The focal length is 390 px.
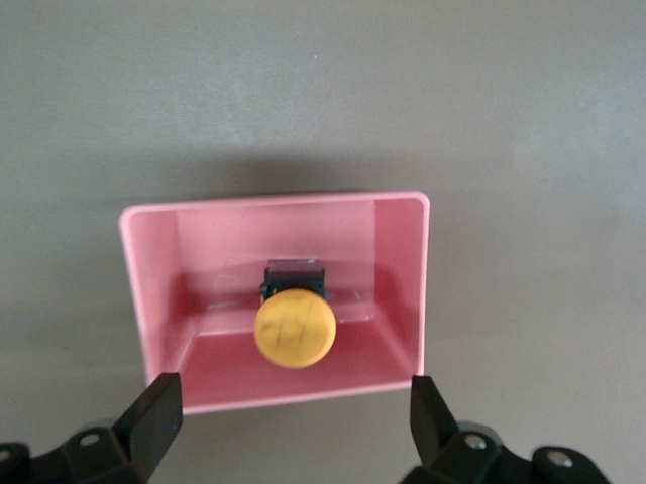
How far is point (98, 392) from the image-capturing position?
0.261m

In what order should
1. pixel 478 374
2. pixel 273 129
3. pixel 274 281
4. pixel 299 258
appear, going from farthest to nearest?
pixel 478 374 > pixel 299 258 > pixel 273 129 > pixel 274 281

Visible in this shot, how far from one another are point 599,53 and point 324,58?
18.8 cm

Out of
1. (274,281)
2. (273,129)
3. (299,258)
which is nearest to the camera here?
(274,281)

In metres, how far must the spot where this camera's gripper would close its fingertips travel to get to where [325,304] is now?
0.040

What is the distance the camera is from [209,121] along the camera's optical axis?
232 mm

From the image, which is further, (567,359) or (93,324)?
(567,359)

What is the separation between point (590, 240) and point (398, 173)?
16.5 centimetres

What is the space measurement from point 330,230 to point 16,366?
0.220 metres

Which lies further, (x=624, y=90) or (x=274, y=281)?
(x=624, y=90)

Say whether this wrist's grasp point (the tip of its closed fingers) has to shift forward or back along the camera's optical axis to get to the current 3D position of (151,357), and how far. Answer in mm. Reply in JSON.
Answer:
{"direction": "forward", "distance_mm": 25}

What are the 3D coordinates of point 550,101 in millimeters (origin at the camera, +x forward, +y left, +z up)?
(264, -153, 97)

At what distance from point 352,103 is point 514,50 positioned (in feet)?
0.370

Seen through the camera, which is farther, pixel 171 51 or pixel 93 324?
pixel 93 324

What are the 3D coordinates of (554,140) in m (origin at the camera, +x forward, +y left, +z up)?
(0.271, -0.161, 0.072)

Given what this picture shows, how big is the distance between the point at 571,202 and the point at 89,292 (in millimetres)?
339

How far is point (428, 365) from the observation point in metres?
0.299

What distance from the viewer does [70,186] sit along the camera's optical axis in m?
0.228

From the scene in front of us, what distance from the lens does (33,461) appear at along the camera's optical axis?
104 mm

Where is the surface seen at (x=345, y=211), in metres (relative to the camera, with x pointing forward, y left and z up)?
(0.258, -0.013, 0.021)

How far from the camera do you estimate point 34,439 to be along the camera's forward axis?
26.1 centimetres

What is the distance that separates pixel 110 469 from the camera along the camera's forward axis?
95 mm

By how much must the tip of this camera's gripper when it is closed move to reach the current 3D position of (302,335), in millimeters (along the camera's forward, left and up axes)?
(21, 0, 16)

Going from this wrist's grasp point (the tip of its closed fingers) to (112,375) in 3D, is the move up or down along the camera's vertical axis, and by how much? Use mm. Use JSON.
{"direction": "down", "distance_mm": 29}

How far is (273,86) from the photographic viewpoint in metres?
0.233

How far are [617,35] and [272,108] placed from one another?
237 millimetres

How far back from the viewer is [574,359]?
1.050ft
